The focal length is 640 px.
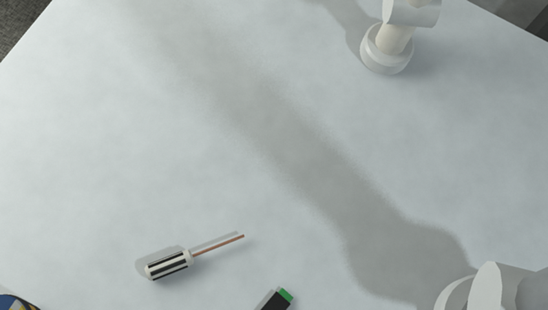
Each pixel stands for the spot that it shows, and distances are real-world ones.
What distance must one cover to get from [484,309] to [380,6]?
51.1 cm

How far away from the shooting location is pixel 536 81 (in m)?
1.00

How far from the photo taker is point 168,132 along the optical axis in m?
0.90

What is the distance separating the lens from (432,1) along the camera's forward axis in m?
0.83

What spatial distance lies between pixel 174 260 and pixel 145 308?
0.07m

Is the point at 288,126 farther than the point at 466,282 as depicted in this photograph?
Yes

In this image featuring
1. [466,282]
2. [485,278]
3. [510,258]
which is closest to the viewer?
[485,278]

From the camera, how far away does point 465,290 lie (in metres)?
0.83

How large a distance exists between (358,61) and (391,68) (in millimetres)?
55

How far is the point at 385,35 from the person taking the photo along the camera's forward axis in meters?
0.91

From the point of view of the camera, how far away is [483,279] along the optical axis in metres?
0.74

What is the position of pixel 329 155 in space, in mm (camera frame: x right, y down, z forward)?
(79, 1, 918)

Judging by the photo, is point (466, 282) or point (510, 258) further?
point (510, 258)

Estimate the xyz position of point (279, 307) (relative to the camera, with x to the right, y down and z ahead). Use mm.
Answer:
(7, 196, 829)

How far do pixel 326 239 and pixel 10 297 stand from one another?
40.1 centimetres

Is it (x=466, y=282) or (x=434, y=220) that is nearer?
(x=466, y=282)

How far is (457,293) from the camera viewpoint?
2.733 ft

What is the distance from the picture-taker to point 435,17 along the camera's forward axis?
840 millimetres

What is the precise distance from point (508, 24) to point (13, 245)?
80.9 cm

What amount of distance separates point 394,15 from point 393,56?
11.6 centimetres

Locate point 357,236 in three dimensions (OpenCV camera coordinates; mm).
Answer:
(115, 111, 881)

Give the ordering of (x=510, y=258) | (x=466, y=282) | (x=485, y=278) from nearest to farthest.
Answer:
(x=485, y=278), (x=466, y=282), (x=510, y=258)

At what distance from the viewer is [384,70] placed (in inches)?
37.60
